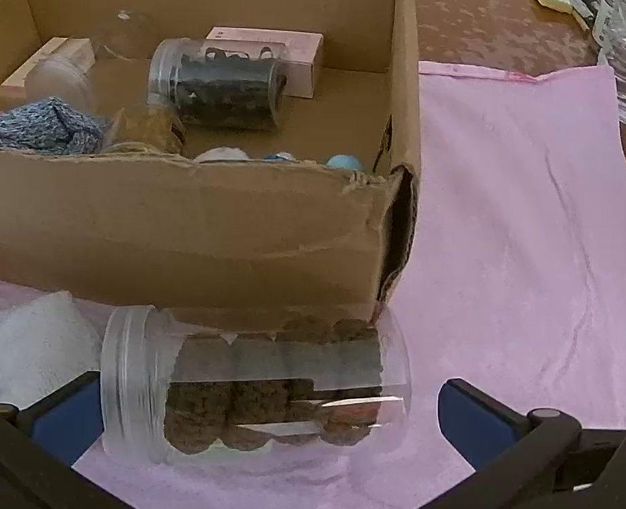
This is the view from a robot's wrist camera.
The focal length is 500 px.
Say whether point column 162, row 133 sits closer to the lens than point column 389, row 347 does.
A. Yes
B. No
B.
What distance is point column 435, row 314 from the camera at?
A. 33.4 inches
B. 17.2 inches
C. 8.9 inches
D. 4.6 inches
C.
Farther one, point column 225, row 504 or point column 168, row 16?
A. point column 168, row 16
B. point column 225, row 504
A.
